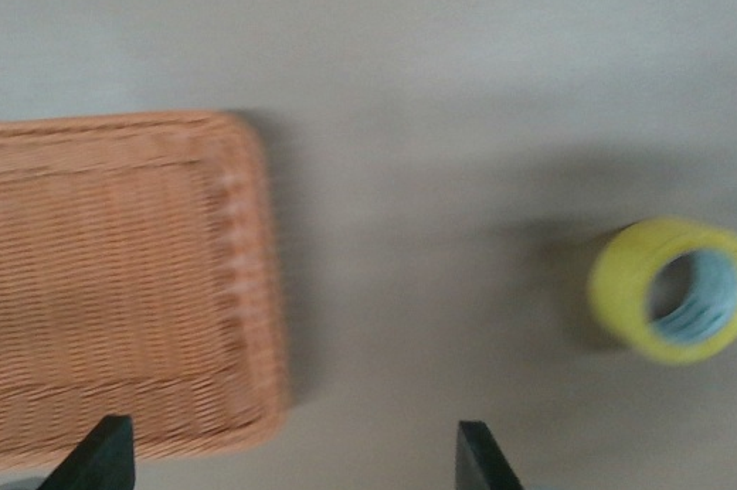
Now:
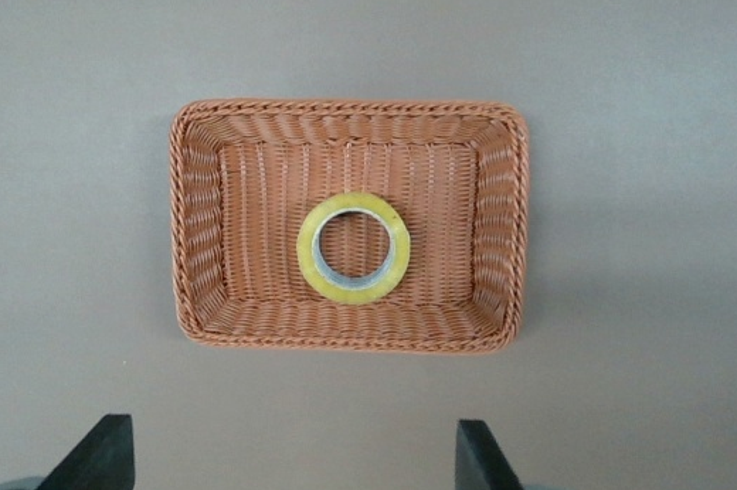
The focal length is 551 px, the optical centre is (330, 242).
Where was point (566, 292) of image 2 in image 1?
[359, 341]
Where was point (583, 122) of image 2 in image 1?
[358, 119]
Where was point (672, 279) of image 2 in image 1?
[490, 312]
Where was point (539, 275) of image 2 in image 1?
[322, 323]
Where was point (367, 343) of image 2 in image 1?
hidden
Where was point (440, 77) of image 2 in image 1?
[150, 68]
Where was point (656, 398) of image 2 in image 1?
hidden
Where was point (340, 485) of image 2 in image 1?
out of view
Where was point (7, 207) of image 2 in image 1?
out of view
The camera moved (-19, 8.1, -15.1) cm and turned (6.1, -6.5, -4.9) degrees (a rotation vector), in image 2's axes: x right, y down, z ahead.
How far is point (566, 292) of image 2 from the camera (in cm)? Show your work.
Match in image 1: (359, 341)
Lens distortion: small
With the camera's turn undone = (359, 341) rotated by (-6.1, 6.5, 4.9) degrees = (412, 409)
Parallax in x = 412 − 566 = -154 px
Pixels from centre = 412 − 330 = 82 px
Depth = (focal length × move right − pixels from centre × move ahead) / parallax = (551 × (-19) − 82 × (-15.1)) / (-154) = (-10469 − (-1238.2)) / (-154) = -9230.8 / (-154) = 59.9 cm
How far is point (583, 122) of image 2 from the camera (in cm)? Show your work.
Match in image 1: (358, 119)
Lens distortion: small
With the camera's turn undone = (358, 119) rotated by (-6.1, 6.5, 4.9) degrees = (428, 184)
Parallax in x = 428 − 583 = -155 px
Pixels from centre = 428 − 330 = 98 px
Depth = (focal length × move right − pixels from centre × move ahead) / parallax = (551 × (-19) − 98 × (-15.1)) / (-155) = (-10469 − (-1479.8)) / (-155) = -8989.2 / (-155) = 58.0 cm
